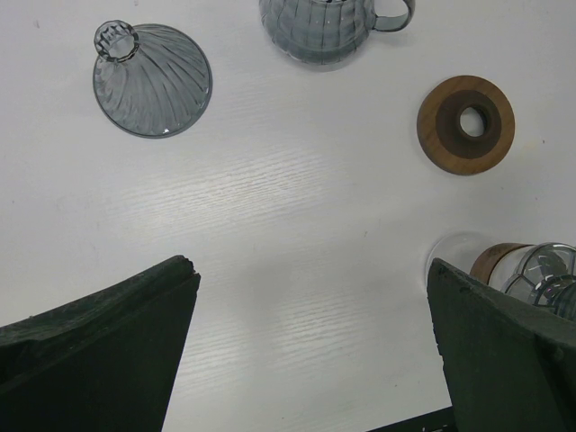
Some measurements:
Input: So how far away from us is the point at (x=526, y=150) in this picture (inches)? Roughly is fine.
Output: Maybe 15 in.
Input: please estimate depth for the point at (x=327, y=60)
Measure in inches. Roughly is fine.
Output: The camera is 15 in from the point at (x=327, y=60).
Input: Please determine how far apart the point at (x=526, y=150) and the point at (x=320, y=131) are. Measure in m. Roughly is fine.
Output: Approximately 0.22 m.
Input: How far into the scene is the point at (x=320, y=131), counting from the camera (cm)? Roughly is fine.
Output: Approximately 39 cm.
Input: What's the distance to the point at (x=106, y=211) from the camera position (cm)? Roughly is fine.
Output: Around 38 cm.
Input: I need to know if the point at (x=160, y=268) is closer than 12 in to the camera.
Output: yep
